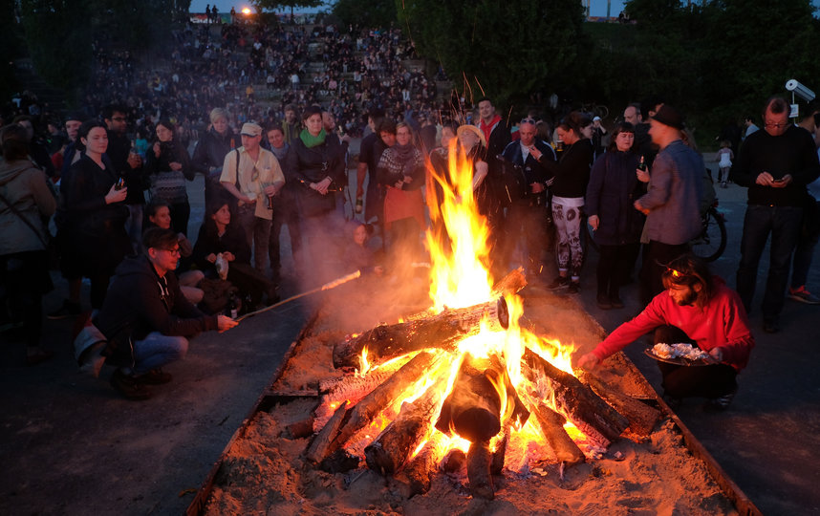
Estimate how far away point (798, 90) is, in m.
7.23
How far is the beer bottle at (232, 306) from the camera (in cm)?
668.8
